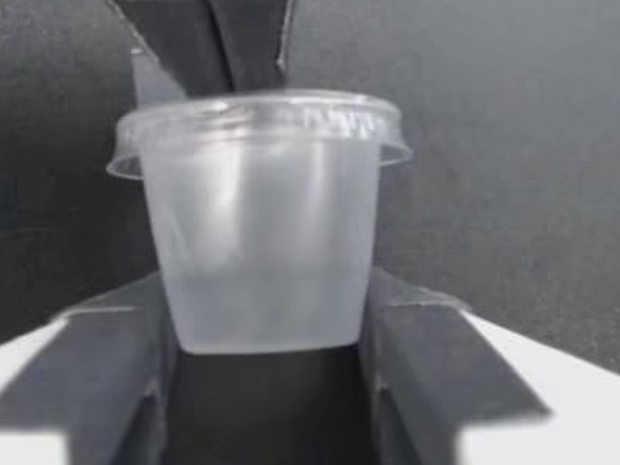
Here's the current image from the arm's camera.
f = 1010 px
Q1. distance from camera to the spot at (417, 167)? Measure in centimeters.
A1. Around 17.0 cm.

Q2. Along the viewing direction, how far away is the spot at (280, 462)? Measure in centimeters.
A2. Estimated at 14.8 cm.

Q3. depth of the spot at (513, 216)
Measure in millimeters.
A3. The spot at (513, 216) sits about 169 mm away.

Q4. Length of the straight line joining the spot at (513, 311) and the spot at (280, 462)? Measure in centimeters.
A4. It comes to 4.5 cm.

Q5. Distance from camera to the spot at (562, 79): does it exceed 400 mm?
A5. no

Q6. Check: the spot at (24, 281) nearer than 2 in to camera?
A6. no

